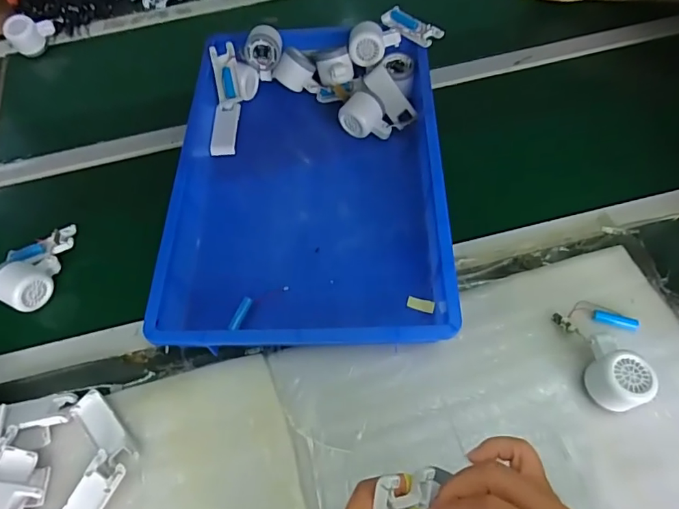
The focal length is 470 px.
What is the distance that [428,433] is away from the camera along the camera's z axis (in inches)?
21.09

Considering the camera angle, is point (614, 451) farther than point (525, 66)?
No

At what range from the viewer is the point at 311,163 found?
732mm

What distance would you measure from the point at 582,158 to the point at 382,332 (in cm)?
42.1

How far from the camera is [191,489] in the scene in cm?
51.6

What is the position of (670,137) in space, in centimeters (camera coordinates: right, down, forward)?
(48.1, -17.0, 68.0)

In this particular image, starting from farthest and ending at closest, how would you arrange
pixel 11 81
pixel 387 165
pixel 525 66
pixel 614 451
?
pixel 11 81 → pixel 525 66 → pixel 387 165 → pixel 614 451

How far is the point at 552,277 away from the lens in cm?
59.7

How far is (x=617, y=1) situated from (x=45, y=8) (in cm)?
110.7

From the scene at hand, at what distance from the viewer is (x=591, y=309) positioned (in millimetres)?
578

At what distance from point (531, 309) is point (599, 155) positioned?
296 millimetres

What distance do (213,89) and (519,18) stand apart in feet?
1.90

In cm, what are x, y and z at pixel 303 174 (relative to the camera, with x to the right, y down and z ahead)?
(-5.5, -12.4, 72.3)

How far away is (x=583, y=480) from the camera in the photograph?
497 millimetres

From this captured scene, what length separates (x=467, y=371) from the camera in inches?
22.26

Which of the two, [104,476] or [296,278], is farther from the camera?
[296,278]

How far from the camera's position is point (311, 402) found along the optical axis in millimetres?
560

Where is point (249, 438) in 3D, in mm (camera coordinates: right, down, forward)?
(-104, 212, 541)

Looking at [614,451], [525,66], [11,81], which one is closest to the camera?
[614,451]

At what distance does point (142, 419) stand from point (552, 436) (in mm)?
467

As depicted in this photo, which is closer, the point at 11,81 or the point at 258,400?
the point at 258,400

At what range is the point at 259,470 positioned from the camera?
0.52 m

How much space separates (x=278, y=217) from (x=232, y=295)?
0.14 m
